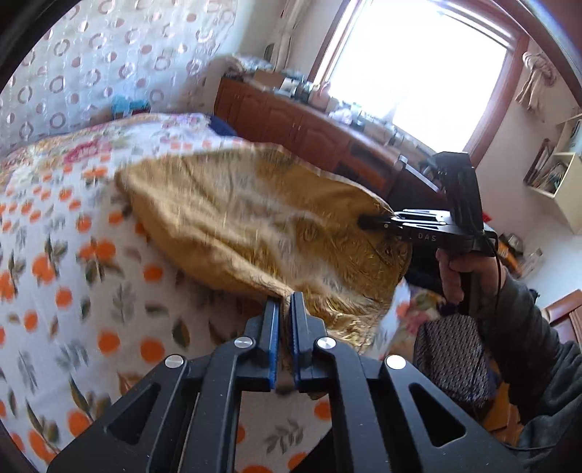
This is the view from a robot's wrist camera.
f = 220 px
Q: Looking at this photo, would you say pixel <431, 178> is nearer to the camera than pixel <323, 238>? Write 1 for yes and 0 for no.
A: 0
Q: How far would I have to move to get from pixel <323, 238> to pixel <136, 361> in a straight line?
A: ~22.3 cm
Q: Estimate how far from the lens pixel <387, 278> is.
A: ~22.8 cm
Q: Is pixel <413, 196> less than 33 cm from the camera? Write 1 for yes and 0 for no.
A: 0
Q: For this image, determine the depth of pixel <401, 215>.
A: ~27.0 cm
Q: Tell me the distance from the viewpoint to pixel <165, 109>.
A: ~148.4 cm
